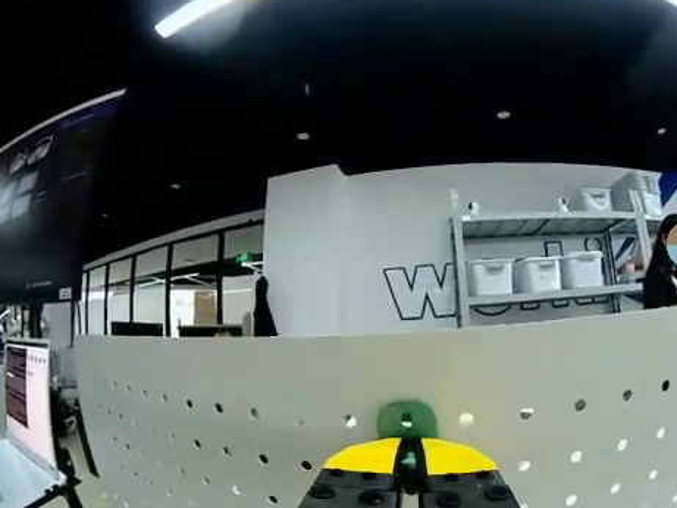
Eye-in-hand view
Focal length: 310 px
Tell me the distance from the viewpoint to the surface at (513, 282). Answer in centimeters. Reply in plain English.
The range from the camera to the surface at (513, 282) is 188.7 centimeters.

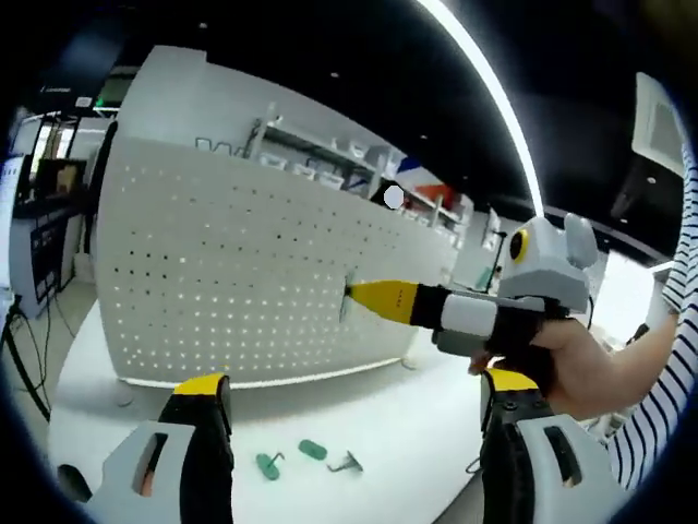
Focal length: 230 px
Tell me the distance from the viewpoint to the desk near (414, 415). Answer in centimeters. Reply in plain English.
The range from the camera to the desk near (414, 415) is 40.7 centimeters.

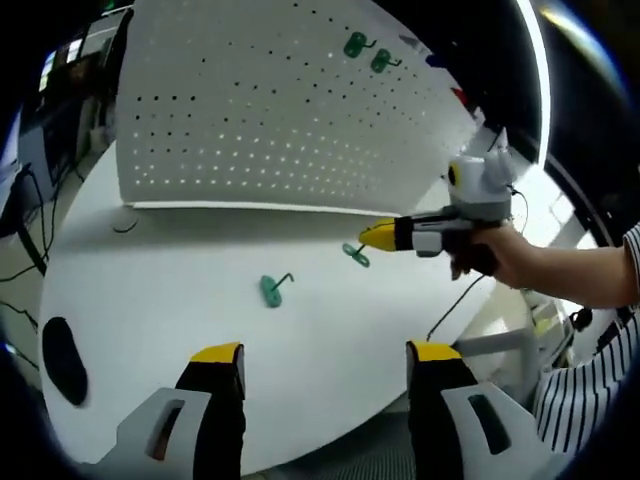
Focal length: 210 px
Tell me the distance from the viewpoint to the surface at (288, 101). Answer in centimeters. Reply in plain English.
The range from the camera to the surface at (288, 101) is 24.2 centimeters.

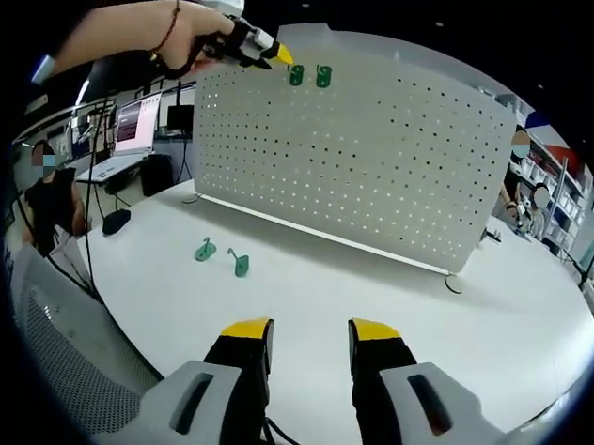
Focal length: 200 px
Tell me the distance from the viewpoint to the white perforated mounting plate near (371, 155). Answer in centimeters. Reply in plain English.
The range from the camera to the white perforated mounting plate near (371, 155) is 31.0 centimeters.

